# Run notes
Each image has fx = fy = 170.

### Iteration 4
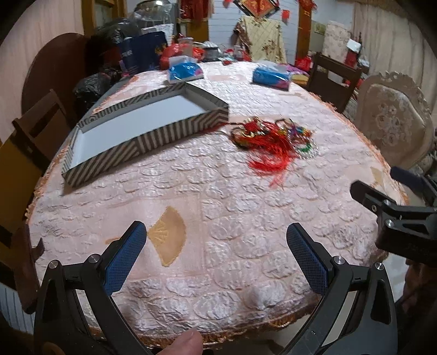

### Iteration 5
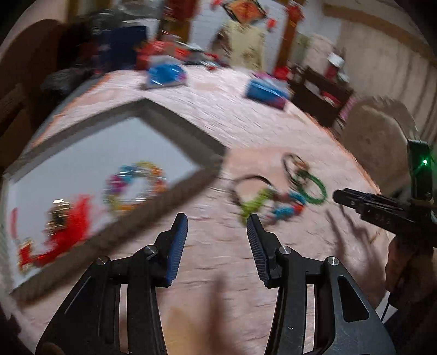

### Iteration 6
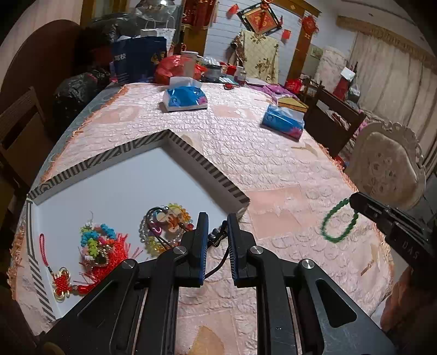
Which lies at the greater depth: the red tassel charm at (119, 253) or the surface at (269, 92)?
the surface at (269, 92)
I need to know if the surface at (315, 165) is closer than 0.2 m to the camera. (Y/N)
N
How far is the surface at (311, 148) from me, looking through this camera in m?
0.461 m
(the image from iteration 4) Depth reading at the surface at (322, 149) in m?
0.264 m
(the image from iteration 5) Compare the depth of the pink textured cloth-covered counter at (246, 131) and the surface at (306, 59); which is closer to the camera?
the pink textured cloth-covered counter at (246, 131)
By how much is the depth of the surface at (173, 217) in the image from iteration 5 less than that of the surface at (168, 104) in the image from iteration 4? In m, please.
0.222 m
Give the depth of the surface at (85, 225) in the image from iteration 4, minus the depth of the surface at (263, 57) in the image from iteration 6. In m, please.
-2.155 m
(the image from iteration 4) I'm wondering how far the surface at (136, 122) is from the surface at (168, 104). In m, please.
0.100 m
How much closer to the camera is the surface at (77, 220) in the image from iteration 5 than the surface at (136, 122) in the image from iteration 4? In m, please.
0.204 m
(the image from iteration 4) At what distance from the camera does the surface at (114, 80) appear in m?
0.872 m
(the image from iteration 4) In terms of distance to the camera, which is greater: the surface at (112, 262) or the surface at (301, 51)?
the surface at (301, 51)
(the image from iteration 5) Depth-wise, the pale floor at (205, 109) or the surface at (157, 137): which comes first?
the surface at (157, 137)
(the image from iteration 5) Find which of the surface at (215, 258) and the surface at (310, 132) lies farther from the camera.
the surface at (310, 132)
